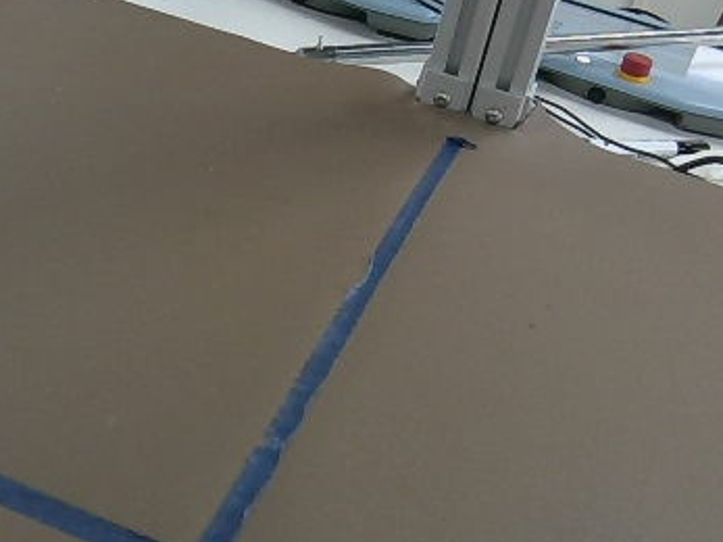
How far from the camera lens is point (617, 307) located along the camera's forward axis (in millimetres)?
455

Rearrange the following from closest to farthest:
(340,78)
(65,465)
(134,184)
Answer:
1. (65,465)
2. (134,184)
3. (340,78)

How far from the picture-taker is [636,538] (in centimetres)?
33.3

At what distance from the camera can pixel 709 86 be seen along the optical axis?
95.3 centimetres

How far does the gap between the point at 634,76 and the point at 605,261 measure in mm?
495

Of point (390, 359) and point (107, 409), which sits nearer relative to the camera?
point (107, 409)

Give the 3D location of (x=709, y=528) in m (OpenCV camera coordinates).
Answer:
(0.123, 0.091, 0.346)

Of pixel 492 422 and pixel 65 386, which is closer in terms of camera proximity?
pixel 65 386

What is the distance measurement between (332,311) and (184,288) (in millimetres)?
63

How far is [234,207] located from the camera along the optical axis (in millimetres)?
461

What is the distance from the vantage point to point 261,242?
1.442 ft

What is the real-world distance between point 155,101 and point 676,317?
0.980 feet

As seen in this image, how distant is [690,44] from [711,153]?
0.152 m

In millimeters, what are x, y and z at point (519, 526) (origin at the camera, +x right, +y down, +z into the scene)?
(53, 86, 327)

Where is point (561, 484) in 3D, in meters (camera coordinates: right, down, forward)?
(0.072, 0.077, 0.348)

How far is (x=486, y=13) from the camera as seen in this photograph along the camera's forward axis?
551mm

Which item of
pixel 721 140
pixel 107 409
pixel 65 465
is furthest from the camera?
pixel 721 140

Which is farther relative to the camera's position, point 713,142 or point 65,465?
point 713,142

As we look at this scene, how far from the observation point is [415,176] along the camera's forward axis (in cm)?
52.2

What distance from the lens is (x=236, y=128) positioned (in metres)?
0.529

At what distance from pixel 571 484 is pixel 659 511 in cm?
3.2

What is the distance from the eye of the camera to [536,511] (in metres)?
0.335

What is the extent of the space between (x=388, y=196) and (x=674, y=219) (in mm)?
165
